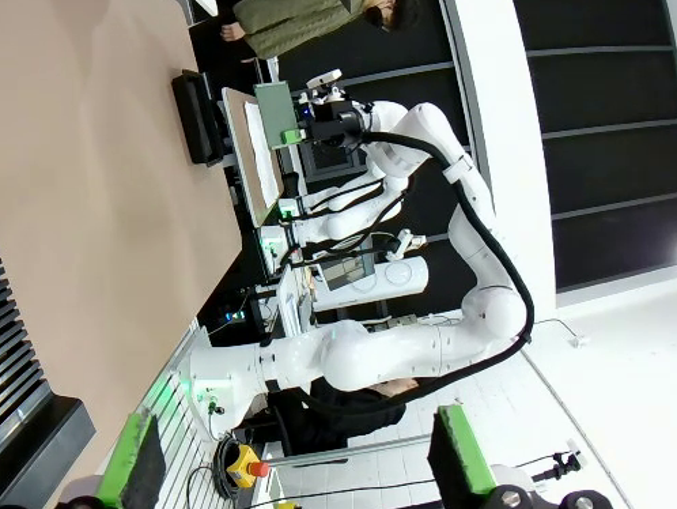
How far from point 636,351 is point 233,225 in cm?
420.6

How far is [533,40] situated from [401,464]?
13.357 ft

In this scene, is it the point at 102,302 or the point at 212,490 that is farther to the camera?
the point at 212,490

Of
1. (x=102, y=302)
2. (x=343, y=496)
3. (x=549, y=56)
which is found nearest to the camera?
(x=102, y=302)

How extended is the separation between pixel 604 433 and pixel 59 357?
3701 millimetres

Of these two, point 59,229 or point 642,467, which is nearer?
point 59,229

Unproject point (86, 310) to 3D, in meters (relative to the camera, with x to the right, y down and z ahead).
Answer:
(-0.239, 0.052, 0.423)

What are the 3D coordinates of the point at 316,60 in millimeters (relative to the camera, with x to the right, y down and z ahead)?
(-195, -1893, 4564)

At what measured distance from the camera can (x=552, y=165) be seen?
4747 mm

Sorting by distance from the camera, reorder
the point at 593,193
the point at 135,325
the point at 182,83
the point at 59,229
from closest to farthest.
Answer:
1. the point at 59,229
2. the point at 135,325
3. the point at 182,83
4. the point at 593,193

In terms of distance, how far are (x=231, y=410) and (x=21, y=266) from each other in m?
0.742

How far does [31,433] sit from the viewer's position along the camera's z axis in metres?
0.258

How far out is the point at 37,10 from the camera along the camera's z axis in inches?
15.68

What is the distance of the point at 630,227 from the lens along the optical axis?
4.945m

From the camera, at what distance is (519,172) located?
459.7 cm

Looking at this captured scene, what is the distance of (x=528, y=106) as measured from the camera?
4421 mm

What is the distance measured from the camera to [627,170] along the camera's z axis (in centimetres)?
474.4

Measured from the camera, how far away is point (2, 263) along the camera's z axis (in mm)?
282

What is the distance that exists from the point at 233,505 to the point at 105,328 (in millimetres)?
767

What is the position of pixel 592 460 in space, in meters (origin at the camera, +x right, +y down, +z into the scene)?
(1.777, 1.379, 2.882)

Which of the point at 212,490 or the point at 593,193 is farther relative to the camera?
the point at 593,193

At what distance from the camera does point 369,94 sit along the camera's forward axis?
4.703 meters

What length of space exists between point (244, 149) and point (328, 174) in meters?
2.925
